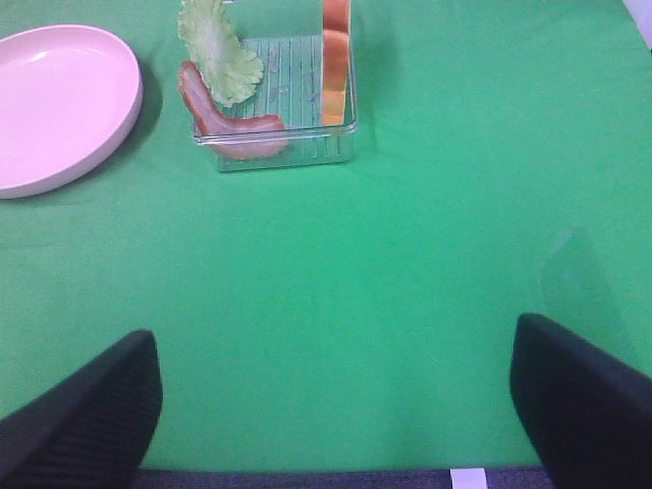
Q1. Which edge of the photo, right or left, is the bacon nearer to?
A) left B) right
A1. A

Q2. If you stood where the camera is, facing the same way, which way, left or right, would you turn your head to look straight at the bacon?
A) left B) right
A2. A

Q3. Is nudging the lettuce leaf to the right in the camera frame the way to close the gap between it and the gripper?
A) yes B) no
A3. A

